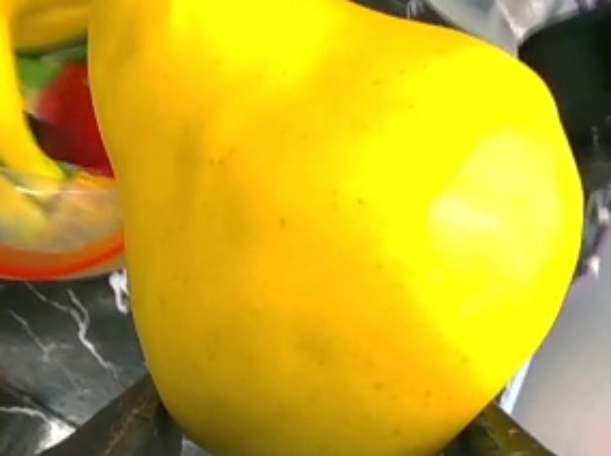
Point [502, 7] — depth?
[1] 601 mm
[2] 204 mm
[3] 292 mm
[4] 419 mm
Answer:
1
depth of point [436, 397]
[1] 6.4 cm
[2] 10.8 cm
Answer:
2
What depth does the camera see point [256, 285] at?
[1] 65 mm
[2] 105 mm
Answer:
2
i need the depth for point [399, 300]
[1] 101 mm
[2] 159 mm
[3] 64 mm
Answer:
1
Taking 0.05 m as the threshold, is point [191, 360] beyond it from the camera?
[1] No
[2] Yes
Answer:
2
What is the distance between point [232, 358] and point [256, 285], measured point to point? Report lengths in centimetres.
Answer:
1.1 cm
